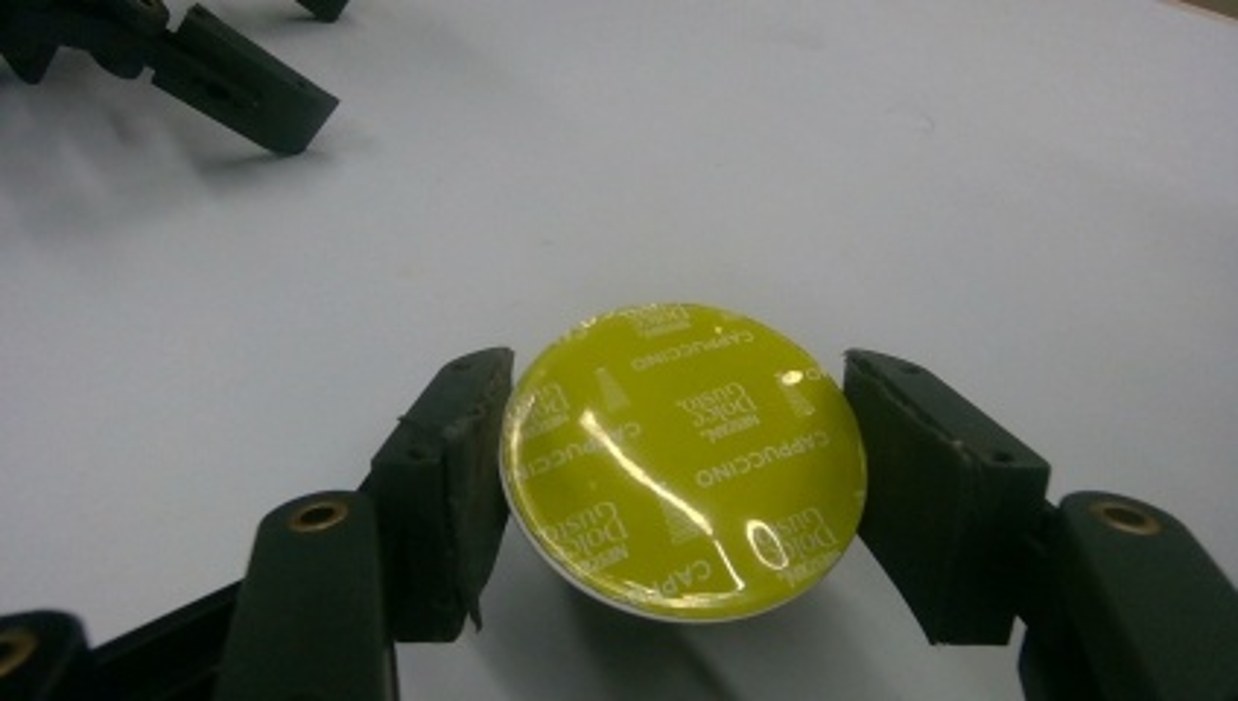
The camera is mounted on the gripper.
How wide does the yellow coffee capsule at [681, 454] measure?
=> 1.7 in
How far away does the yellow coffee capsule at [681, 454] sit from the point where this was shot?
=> 3.0 in
